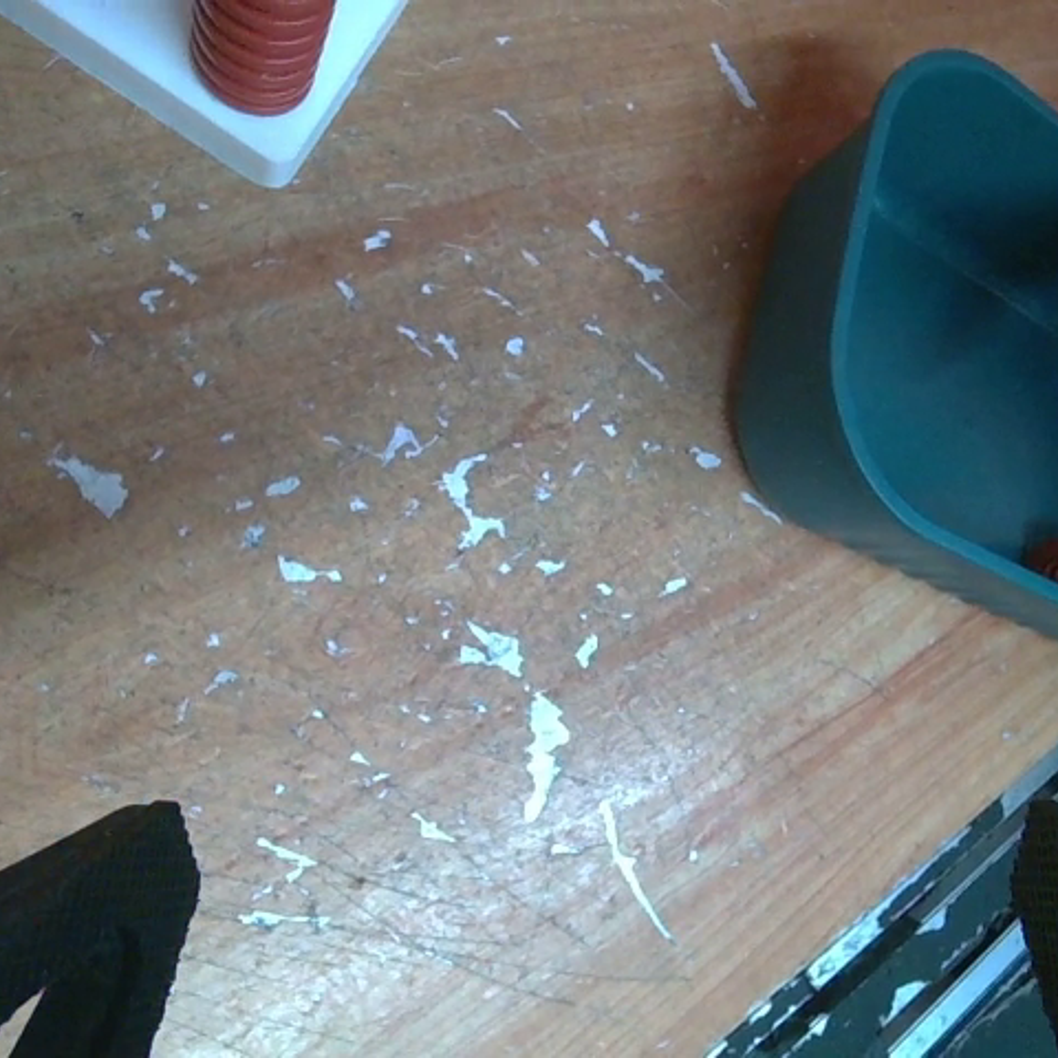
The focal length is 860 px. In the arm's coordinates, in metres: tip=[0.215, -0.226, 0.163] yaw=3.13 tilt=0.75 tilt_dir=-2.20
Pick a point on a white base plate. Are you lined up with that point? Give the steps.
White base plate: pixel (126, 42)
Going straight down, the gripper lands at: (337, 740)
Offset right in the image ≈ -0.061 m
Offset up in the image ≈ 0.169 m
Image right, in the arm's axes = (cos(yaw), sin(yaw)) = (cos(3.13), sin(3.13)) = (-1.000, 0.012)
Image up, in the arm's axes = (-sin(yaw), cos(yaw)) = (-0.012, -1.000)
Move = offset right × image right + offset up × image up = -0.061 × (-1.000, 0.012) + 0.169 × (-0.012, -1.000) = (0.059, -0.170) m
Target = tip + move = (0.215, -0.226) + (0.059, -0.170) = (0.274, -0.396) m
Distance to move = √(0.059² + (-0.170)²) = 0.180 m
Lined up (within 0.02 m)? 0.180 ≥ 0.02, so no
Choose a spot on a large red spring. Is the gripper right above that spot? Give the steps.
Large red spring: pixel (258, 49)
Going straight down, the gripper lands at: (337, 740)
Offset right in the image ≈ -0.033 m
Offset up in the image ≈ 0.158 m
Image right, in the arm's axes = (cos(yaw), sin(yaw)) = (cos(3.13), sin(3.13)) = (-1.000, 0.012)
Image up, in the arm's axes = (-sin(yaw), cos(yaw)) = (-0.012, -1.000)
Move = offset right × image right + offset up × image up = -0.033 × (-1.000, 0.012) + 0.158 × (-0.012, -1.000) = (0.031, -0.158) m
Target = tip + move = (0.215, -0.226) + (0.031, -0.158) = (0.246, -0.384) m
Distance to move = √(0.031² + (-0.158)²) = 0.161 m
Lined up (within 0.02 m)? 0.161 ≥ 0.02, so no
